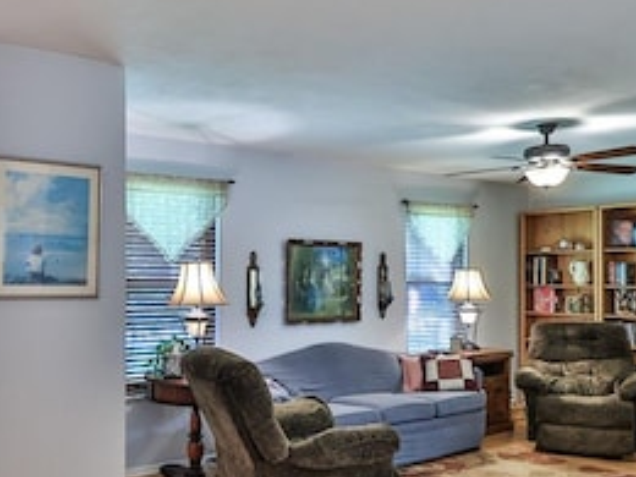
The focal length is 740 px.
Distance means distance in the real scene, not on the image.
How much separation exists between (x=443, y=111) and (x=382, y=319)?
8.60 ft

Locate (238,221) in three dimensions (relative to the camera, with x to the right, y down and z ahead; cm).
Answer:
(-64, -13, 572)

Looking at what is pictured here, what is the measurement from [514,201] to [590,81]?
4307 mm

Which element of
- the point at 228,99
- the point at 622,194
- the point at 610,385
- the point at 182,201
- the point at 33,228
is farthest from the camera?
the point at 622,194

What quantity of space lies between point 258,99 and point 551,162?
1.89 m

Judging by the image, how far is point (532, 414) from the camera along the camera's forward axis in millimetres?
6226

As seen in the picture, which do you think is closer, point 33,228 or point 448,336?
point 33,228

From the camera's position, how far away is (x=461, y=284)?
275 inches

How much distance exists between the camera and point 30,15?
2.75 metres

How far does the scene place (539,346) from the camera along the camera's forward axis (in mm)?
6822

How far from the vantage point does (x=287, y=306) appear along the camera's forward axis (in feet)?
19.7

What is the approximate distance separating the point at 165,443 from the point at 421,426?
73.3 inches

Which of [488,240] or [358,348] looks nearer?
[358,348]

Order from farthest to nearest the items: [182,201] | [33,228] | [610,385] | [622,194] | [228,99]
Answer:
[622,194] > [610,385] > [182,201] > [228,99] > [33,228]

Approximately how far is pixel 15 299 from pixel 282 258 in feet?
10.3

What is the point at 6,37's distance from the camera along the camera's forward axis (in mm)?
2982

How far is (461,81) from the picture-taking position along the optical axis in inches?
156

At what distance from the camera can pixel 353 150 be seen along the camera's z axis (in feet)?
19.6

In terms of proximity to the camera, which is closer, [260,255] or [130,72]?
[130,72]

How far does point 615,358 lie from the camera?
6.64 metres

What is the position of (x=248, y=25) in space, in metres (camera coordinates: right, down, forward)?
(-0.29, -0.85, 2.98)

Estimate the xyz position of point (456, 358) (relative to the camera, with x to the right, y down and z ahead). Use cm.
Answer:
(111, 100, 637)

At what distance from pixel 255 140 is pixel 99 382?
2.60 metres
